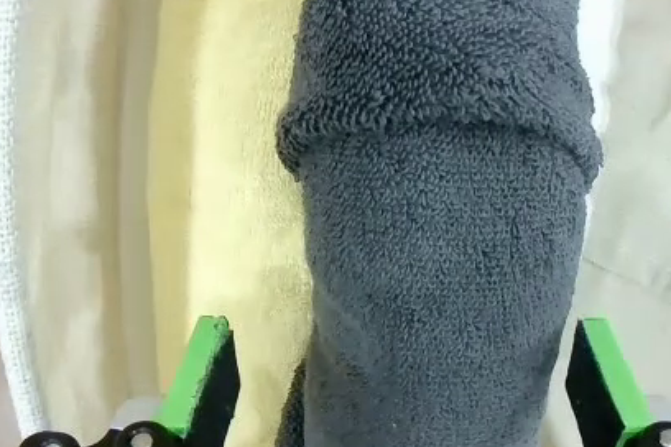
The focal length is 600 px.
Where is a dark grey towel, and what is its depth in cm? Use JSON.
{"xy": [436, 275], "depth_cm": 11.7}
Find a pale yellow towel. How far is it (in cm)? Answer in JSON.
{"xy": [224, 109], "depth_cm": 16.4}
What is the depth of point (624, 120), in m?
0.25
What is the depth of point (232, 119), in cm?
16.5
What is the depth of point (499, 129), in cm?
11.4
